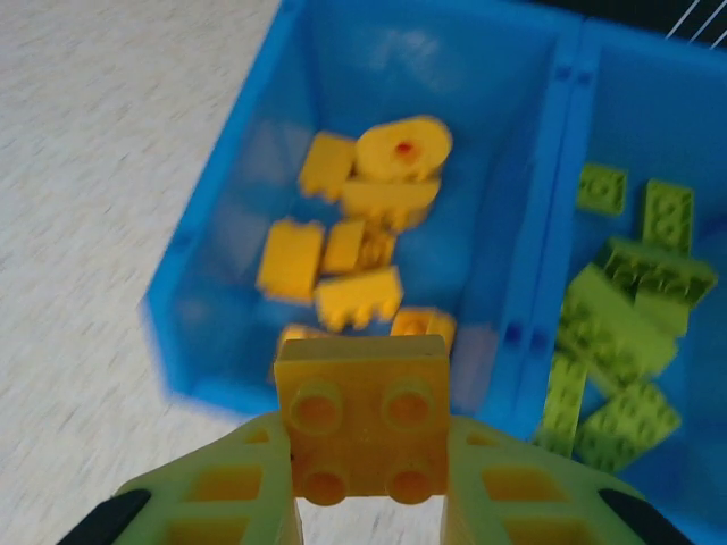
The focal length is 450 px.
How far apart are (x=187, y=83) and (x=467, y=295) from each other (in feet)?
0.879

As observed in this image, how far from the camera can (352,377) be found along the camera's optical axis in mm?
82

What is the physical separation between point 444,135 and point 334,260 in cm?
11.1

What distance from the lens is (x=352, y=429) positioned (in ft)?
0.278

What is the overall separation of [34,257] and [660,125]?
407mm

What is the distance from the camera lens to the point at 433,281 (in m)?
0.294

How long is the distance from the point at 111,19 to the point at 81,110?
89 mm

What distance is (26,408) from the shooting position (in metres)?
0.270

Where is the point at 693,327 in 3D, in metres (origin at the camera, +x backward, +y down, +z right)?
(-0.284, 0.033, 0.212)

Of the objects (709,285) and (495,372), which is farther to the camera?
(709,285)

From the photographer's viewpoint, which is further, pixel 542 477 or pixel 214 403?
pixel 214 403

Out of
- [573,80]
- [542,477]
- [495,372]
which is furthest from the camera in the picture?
[573,80]

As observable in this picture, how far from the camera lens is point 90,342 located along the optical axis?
0.283 meters

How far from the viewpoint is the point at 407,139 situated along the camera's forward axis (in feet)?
0.953

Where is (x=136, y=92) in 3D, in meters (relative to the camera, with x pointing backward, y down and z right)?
(-0.340, -0.142, -0.176)

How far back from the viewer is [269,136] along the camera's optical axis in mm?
236

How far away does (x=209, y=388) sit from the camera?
0.222 metres

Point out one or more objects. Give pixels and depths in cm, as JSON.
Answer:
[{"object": "blue tray", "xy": [536, 341], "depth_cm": 17.6}, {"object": "orange four-stud brick", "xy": [364, 418], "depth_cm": 8.4}]
